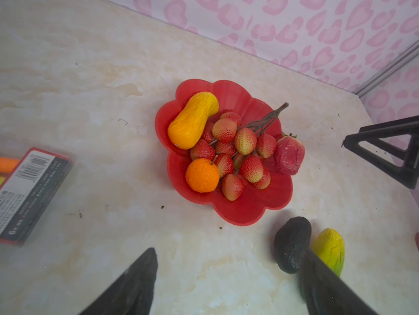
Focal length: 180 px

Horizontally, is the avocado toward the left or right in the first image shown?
Right.
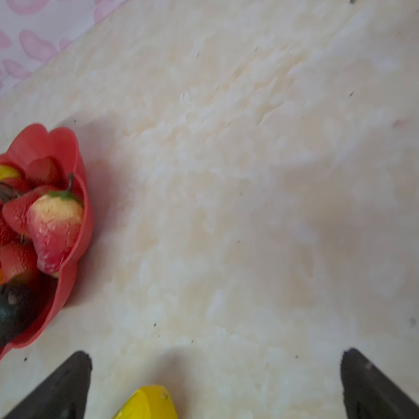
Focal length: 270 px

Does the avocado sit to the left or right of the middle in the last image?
Left.
